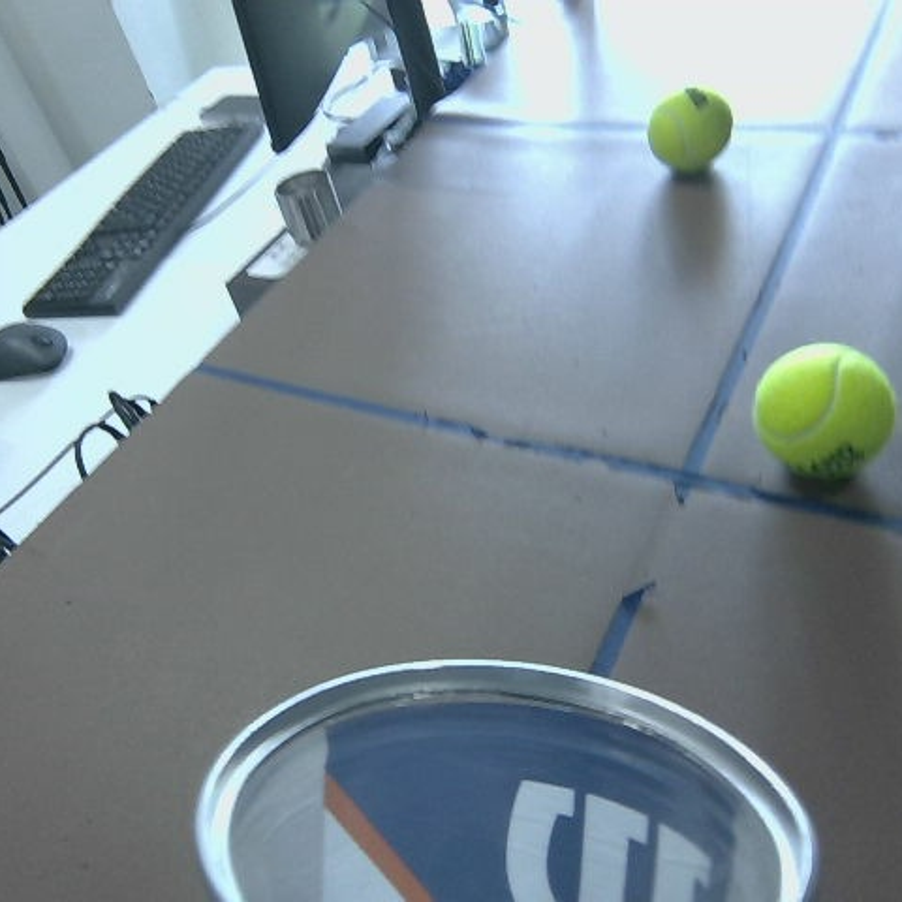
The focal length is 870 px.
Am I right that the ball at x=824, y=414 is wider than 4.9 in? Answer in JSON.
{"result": false}
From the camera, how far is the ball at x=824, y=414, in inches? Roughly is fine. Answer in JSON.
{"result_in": 17}
